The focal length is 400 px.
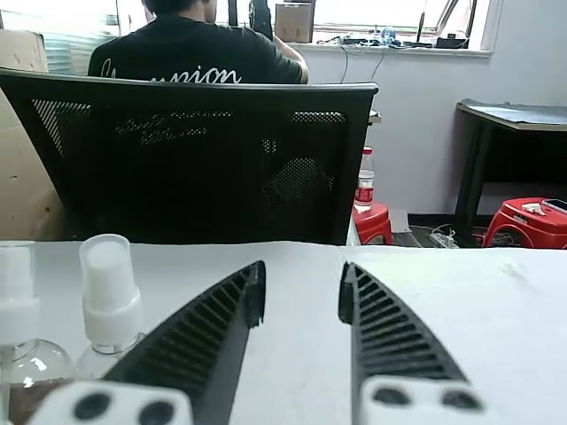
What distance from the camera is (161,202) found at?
24.29 inches

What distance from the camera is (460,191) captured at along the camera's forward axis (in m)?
2.097

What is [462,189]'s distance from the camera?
2.077 metres

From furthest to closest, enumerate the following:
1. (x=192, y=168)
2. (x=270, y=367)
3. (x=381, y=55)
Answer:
(x=381, y=55), (x=192, y=168), (x=270, y=367)

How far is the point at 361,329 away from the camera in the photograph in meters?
0.102

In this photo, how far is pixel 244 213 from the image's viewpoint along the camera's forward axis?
0.626 m

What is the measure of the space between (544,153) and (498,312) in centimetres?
192.3

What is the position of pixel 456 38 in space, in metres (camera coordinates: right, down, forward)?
(0.842, -0.886, 2.044)

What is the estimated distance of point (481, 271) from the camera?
0.444 meters

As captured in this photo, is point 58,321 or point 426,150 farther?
point 426,150

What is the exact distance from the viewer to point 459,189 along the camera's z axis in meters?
2.189

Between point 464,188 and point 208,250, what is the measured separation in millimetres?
1883

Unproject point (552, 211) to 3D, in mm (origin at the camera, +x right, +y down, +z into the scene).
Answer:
(963, -5, 1480)

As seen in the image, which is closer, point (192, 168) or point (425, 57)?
point (192, 168)

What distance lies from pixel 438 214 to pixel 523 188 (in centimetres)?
42.9

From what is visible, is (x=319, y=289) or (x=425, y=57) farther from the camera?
(x=425, y=57)

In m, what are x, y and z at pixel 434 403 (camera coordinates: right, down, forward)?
(0.028, 0.037, 0.077)

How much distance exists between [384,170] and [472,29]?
801 mm

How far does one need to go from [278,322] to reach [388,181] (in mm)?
1933

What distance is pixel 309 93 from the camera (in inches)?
19.78

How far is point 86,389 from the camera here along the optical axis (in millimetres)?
74

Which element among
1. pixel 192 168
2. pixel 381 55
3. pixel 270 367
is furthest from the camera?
pixel 381 55

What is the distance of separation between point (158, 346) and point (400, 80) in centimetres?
211.6
